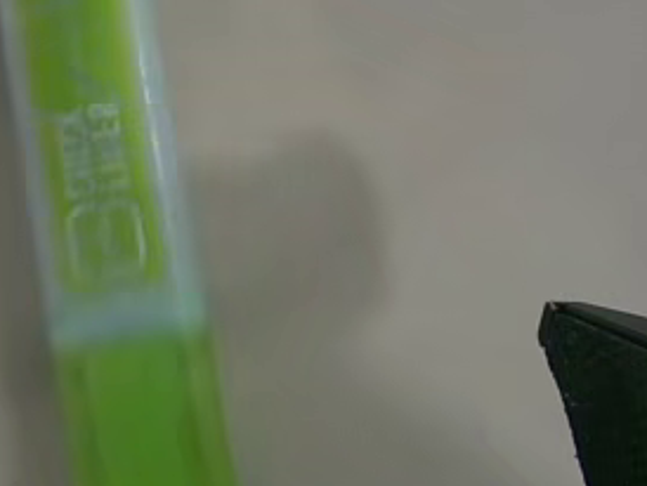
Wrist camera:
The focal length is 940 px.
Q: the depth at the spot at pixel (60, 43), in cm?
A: The range from the camera to the spot at pixel (60, 43) is 15 cm.
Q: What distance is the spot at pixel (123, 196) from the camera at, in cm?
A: The spot at pixel (123, 196) is at a depth of 15 cm.
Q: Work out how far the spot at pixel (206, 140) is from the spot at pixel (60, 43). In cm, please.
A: The 3D distance between the spot at pixel (206, 140) and the spot at pixel (60, 43) comes to 3 cm.
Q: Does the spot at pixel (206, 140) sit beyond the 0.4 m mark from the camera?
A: No
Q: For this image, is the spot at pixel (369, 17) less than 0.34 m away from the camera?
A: Yes
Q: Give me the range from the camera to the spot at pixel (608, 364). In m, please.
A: The estimated depth of the spot at pixel (608, 364) from the camera is 0.10 m.
